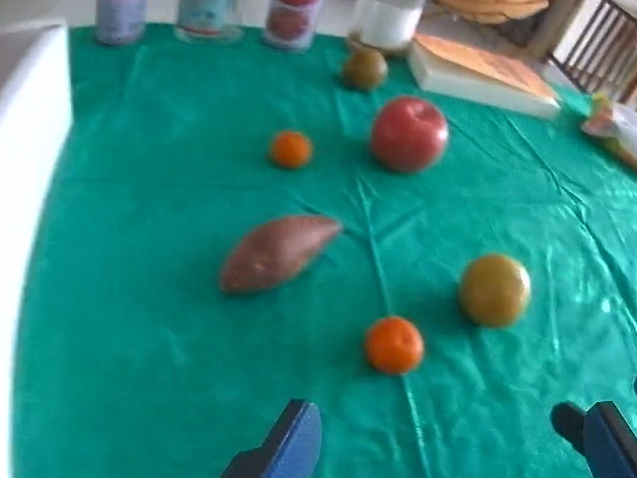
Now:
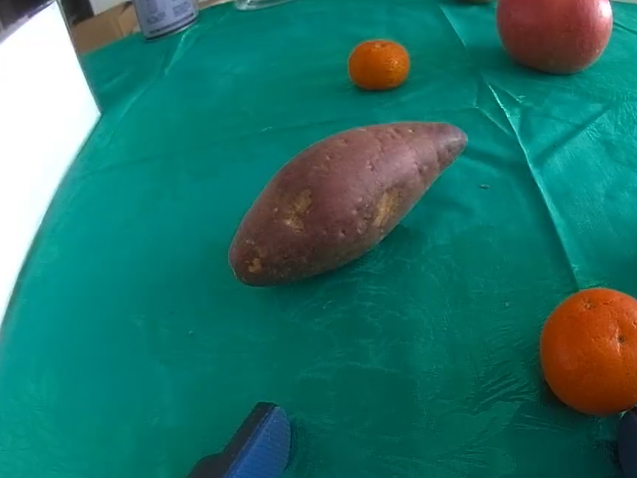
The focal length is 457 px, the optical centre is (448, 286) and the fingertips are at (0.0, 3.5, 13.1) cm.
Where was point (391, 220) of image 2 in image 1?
[302, 268]
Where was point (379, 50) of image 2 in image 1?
[294, 141]
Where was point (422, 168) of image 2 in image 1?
[320, 242]
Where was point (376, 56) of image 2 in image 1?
[292, 145]
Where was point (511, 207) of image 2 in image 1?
[358, 265]
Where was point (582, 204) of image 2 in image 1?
[397, 268]
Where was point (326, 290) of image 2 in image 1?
[263, 299]
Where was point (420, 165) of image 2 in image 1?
[319, 240]
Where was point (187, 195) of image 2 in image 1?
[164, 221]
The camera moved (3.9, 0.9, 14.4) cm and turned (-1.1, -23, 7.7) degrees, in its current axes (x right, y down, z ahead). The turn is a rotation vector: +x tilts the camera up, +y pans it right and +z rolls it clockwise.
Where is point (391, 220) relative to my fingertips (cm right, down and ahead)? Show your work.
Same point in image 1: (302, 268)
Lens distortion: too large to triangulate
Depth by eye ≈ 14.3 cm
Right of the camera = (x - centre x) × depth / focal length = (391 - 448) × 14.3 / 457 = -1.8 cm
Down from the camera = (y - centre y) × depth / focal length = (220 - 286) × 14.3 / 457 = -2.1 cm
From the fingertips = (right, down, depth) - fingertips = (-1.8, -2.1, 14.3) - (0.0, 3.5, 13.1) = (-1.8, -5.6, 1.2) cm
Between the fingers? no
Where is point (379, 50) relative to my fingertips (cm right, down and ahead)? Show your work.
Same point in image 1: (294, 141)
Lens distortion: too large to triangulate
Depth by eye ≈ 20.8 cm
Right of the camera ≈ -3.5 cm
Down from the camera ≈ -11.9 cm
From the fingertips = (right, down, depth) - fingertips = (-3.5, -11.9, 20.8) - (0.0, 3.5, 13.1) = (-3.5, -15.4, 7.7) cm
Between the fingers? no
